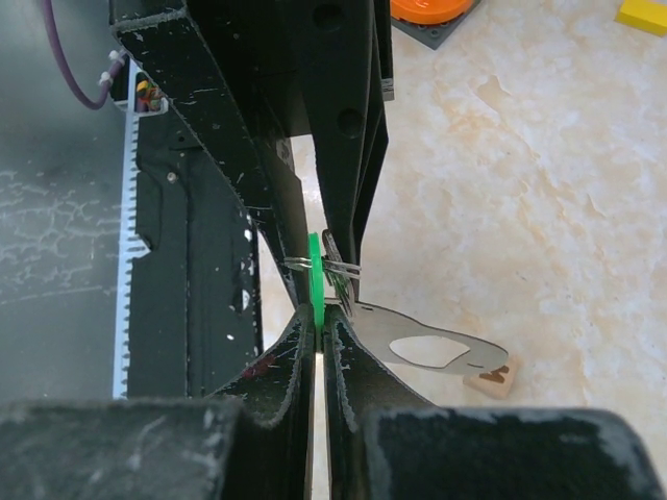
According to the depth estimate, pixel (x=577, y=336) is 37.0 centimeters from the camera.
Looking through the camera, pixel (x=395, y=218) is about 41.6 centimeters away.
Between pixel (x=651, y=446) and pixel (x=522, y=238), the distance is 18.8 centimeters.
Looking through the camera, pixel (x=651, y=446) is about 34.1 centimeters away.
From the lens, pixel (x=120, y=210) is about 43.7 centimeters away.
